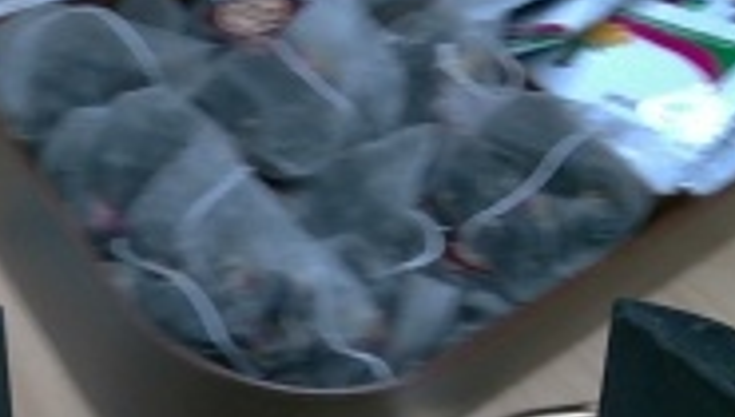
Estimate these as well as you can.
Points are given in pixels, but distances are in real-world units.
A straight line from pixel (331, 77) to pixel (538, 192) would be 5.4 centimeters long.
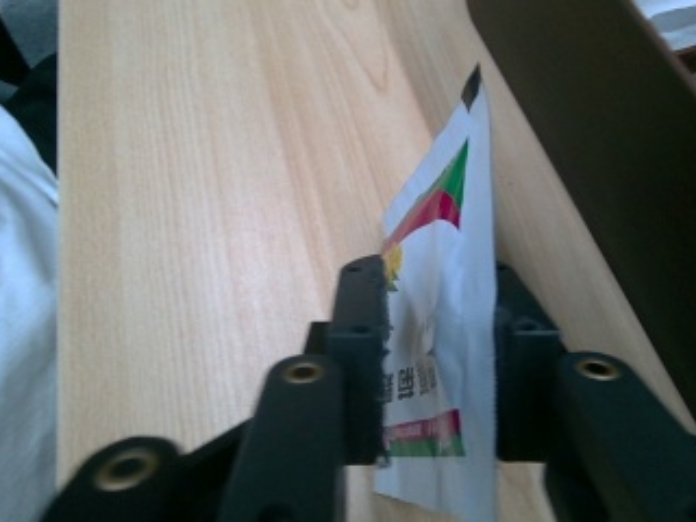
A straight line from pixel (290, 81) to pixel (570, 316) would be 13.4 centimeters long.
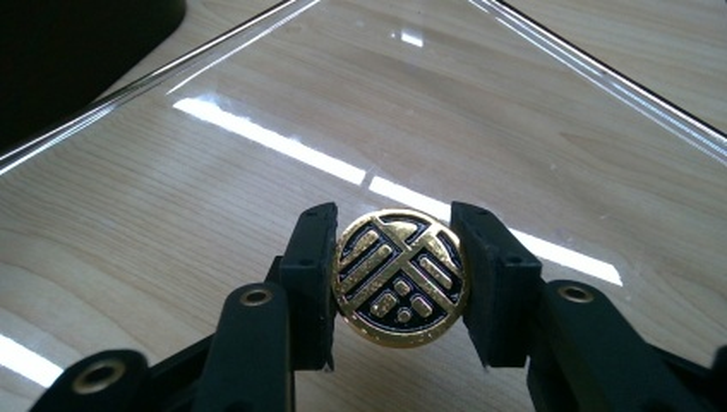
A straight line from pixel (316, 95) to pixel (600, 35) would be 17.9 centimeters long.
